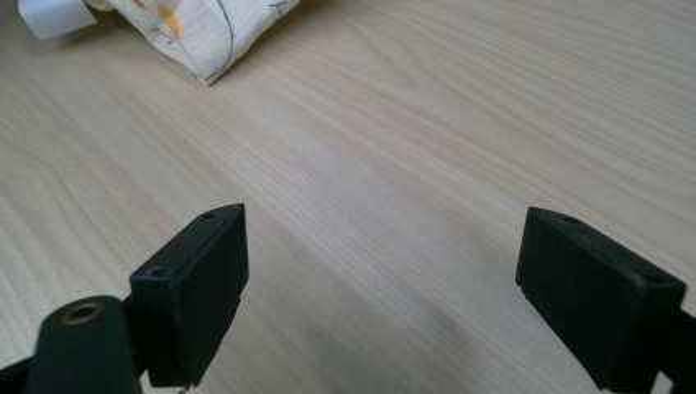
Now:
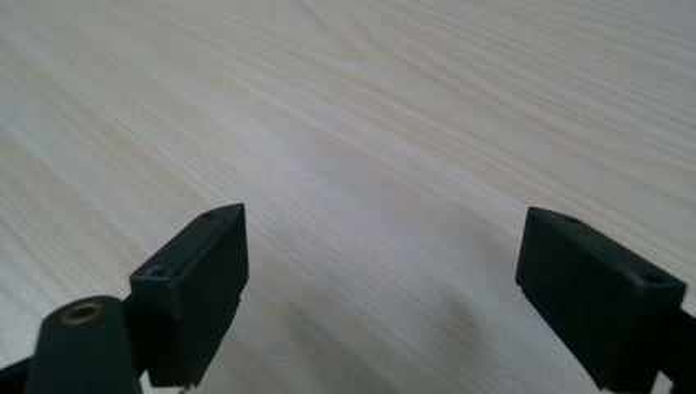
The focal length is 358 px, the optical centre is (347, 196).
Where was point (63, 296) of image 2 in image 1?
hidden
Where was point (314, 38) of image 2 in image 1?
[368, 64]
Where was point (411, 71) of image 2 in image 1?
[460, 100]
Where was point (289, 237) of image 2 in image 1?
[344, 252]
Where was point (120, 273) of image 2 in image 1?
hidden
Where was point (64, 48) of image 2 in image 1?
[142, 63]
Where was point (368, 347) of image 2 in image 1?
[417, 363]
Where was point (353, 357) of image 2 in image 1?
[403, 371]
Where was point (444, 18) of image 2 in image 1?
[492, 51]
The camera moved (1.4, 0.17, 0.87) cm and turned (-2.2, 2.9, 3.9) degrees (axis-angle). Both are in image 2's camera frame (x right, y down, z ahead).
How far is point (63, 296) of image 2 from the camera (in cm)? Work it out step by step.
Match in image 1: hidden, so can't triangulate
Estimated depth ~ 11.5 cm
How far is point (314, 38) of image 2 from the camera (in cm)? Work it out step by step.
Match in image 1: (368, 64)
Lens distortion: small
With the camera's turn undone = (368, 64) rotated by (2.2, -2.9, -3.9) degrees = (340, 48)
Disparity in x = 340 - 314 = 26 px
Pixels from centre = 340 - 347 = -7 px
Depth = (focal length * move right - pixels from centre * move ahead) / disparity = (358 * 1.4 - (-7) * 0.87) / 26 = (501.2 - (-6.09)) / 26 = 507.29 / 26 = 19.5 cm
